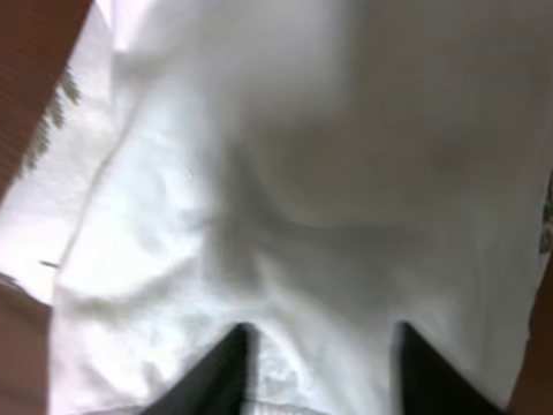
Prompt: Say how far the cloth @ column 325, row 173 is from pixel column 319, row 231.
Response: 0.030 metres

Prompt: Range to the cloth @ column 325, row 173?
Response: 0.194 metres

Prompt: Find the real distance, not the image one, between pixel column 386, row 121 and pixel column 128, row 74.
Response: 0.136 metres

